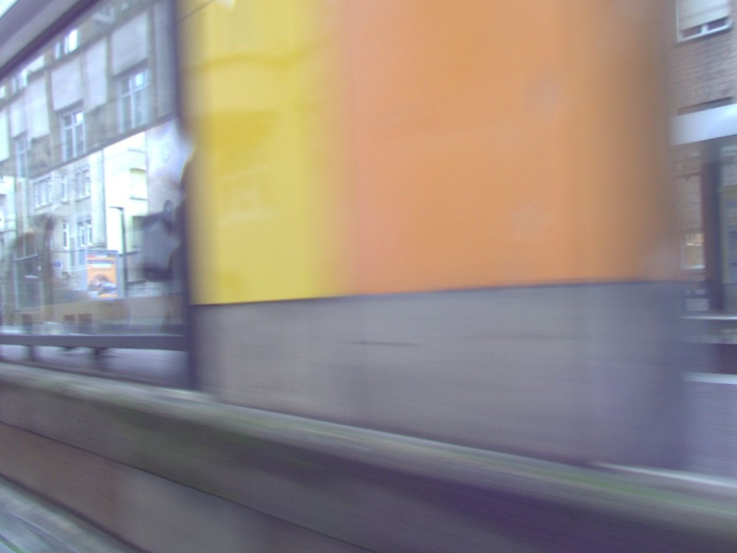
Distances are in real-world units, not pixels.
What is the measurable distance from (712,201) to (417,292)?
3.11 feet

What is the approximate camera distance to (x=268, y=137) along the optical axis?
2.43 metres

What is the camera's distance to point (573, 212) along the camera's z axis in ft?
5.11

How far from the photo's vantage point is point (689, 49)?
1.48m

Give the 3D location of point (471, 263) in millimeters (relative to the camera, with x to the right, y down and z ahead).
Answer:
(324, -38, 1946)

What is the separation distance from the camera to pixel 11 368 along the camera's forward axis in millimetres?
5123

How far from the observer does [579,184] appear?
169 cm

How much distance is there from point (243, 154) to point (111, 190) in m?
44.6

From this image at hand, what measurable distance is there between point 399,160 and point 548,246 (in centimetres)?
57

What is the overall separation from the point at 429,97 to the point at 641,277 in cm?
77

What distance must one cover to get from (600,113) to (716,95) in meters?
0.30

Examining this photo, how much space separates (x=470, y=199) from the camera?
195 centimetres

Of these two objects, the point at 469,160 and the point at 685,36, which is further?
the point at 469,160

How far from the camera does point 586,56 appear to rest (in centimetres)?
152

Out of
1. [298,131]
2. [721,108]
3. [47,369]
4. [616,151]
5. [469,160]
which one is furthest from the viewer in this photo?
[47,369]

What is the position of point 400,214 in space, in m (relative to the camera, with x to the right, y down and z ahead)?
(0.11, -0.21, 2.16)

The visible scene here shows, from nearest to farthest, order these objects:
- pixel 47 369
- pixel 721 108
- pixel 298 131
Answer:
pixel 721 108 < pixel 298 131 < pixel 47 369

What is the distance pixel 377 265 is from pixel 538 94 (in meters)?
0.67

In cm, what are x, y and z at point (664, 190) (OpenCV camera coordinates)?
(73, -21, 151)

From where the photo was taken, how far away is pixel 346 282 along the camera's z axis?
7.68 ft

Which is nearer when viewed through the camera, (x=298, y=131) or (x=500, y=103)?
(x=500, y=103)

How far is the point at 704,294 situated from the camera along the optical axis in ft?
4.79
